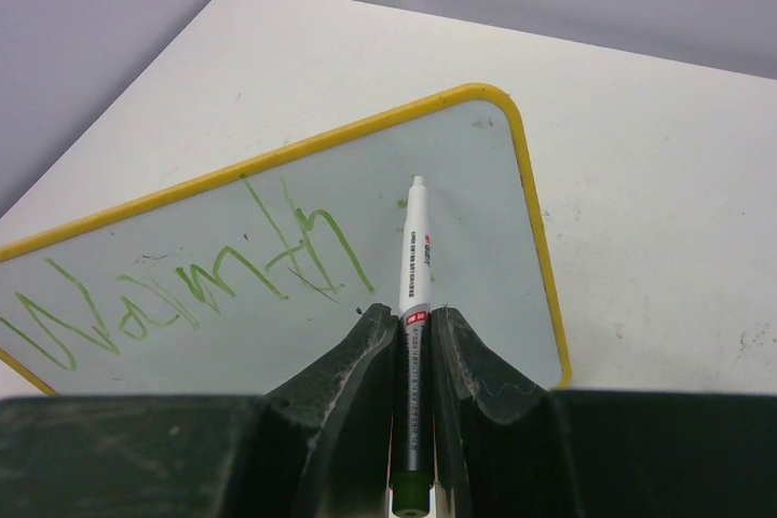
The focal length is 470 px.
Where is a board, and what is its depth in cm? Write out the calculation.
Pixel: (186, 294)
Opposite edges: (5, 246), (543, 234)
Size in the image = sqrt((543 - 5)^2 + (246 - 234)^2) = 538 px
True size: about 25.8 cm
Distance from the camera = focal length * true size / size in the image = 470 * 25.8 / 538 = 22.5 cm
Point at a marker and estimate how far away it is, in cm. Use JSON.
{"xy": [411, 425], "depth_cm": 10.9}
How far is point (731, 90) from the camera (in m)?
0.415
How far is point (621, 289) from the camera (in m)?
0.353
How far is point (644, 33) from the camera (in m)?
0.459
